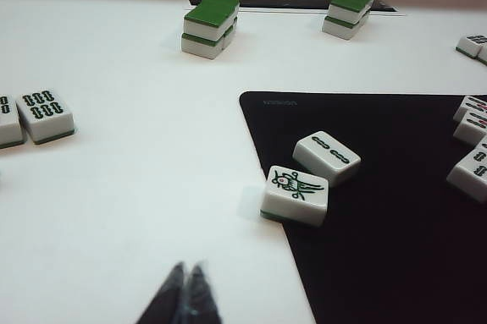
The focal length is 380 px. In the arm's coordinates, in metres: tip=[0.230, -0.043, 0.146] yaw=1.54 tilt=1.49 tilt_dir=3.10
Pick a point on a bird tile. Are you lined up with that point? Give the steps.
Bird tile: pixel (295, 195)
Spot straight below the gripper: below the picture
Gap right in the picture ≈ 0.065 m
Gap up in the picture ≈ 0.136 m
Picture right, in the arm's axes = (cos(yaw), sin(yaw)) = (cos(1.54), sin(1.54)) = (0.031, 1.000)
Picture up, in the arm's axes = (-sin(yaw), cos(yaw)) = (-1.000, 0.031)
Move = gap right · picture right + gap up · picture up = 0.065 · (0.031, 1.000) + 0.136 · (-1.000, 0.031) = (-0.134, 0.069) m
New position = tip + move = (0.230, -0.043) + (-0.134, 0.069) = (0.096, 0.026) m
Length of the move = √((-0.134)² + 0.069²) = 0.151 m
Lined up (within 0.02 m)? 0.151 ≥ 0.02, so no
